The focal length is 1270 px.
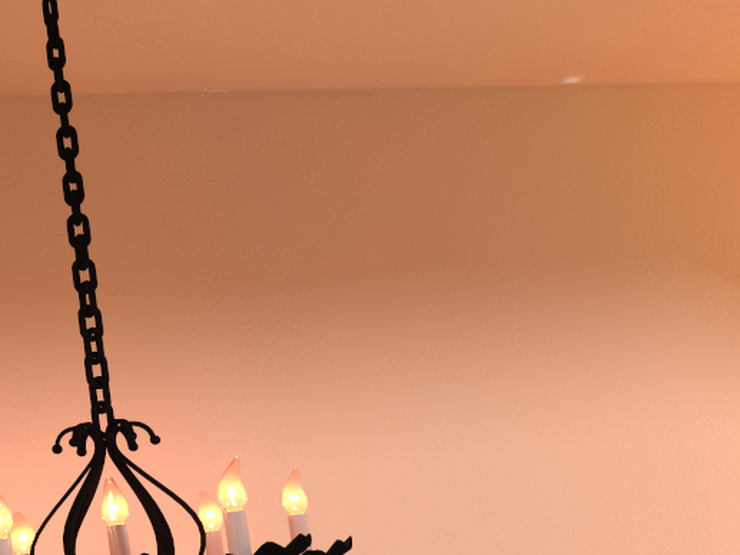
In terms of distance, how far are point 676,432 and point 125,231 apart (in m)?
1.08

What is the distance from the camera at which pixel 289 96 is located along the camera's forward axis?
7.80 feet

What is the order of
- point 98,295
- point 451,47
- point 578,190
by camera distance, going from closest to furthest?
point 98,295
point 451,47
point 578,190

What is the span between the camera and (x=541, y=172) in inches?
97.7

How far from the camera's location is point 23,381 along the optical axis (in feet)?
6.77

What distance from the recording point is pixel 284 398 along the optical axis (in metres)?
2.19

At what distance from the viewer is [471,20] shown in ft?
7.27

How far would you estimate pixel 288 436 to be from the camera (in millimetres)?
2167

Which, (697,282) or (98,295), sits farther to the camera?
(697,282)

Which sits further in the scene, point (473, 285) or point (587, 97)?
point (587, 97)

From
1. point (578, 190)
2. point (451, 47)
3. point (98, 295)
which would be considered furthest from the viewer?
point (578, 190)

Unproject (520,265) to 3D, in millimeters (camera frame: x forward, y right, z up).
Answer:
(2402, 280, 21)

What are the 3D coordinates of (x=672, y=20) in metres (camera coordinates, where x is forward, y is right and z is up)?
(2.34, 0.54, 0.45)

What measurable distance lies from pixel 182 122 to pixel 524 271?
2.25ft

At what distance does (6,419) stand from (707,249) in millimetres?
1379

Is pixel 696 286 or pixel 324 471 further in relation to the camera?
pixel 696 286

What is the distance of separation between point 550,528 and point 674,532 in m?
0.25

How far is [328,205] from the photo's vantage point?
233cm

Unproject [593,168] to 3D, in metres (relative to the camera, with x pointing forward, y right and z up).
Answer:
(2.52, 0.43, 0.21)

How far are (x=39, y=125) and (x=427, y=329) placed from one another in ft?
2.53

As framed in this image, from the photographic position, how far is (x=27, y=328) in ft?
6.87

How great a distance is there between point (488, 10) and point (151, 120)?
24.3 inches

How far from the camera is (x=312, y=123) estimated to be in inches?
93.4
